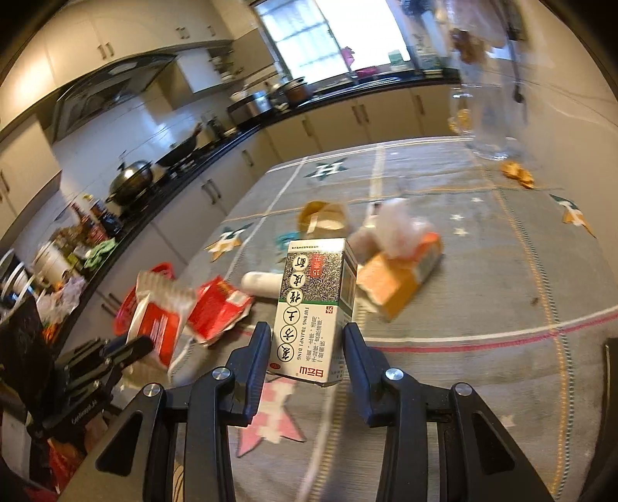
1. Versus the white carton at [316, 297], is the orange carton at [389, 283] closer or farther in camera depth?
Farther.
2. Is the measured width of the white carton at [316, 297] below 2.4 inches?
Yep.
